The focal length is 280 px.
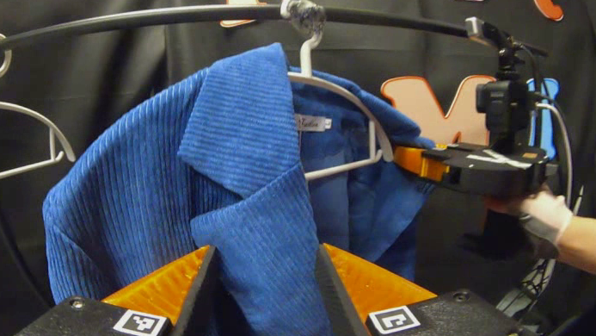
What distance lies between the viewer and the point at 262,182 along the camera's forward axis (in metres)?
0.142

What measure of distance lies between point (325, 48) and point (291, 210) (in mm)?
624

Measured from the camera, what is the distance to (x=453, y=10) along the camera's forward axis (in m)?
0.553

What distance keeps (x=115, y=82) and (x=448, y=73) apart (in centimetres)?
90.2

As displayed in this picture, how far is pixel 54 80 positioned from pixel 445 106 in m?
0.947

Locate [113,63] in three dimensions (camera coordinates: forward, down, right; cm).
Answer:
(59.3, -31.8, -52.1)

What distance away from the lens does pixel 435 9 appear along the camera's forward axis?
22.17 inches

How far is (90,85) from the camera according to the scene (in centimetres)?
53.7

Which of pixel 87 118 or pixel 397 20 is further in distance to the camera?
pixel 87 118

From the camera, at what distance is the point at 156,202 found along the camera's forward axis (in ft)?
0.443

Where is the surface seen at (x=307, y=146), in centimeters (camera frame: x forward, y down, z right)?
(26.0, -2.3, 0.9)

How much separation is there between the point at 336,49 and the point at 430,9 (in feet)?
1.014

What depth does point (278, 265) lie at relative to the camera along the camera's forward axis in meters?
0.137

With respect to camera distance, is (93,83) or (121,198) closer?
(121,198)

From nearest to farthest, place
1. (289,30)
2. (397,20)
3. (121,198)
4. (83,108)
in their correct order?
(121,198)
(397,20)
(83,108)
(289,30)

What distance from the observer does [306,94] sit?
0.251 metres

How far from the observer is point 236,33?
2.287 ft

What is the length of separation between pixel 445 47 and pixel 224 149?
0.676 metres

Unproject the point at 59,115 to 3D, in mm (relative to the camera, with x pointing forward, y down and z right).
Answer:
(459, -114, -560)

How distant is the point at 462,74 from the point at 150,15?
675 millimetres

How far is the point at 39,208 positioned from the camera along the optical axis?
1.398ft

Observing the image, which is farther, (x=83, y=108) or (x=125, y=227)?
(x=83, y=108)

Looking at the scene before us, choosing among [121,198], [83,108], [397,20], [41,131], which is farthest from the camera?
[83,108]
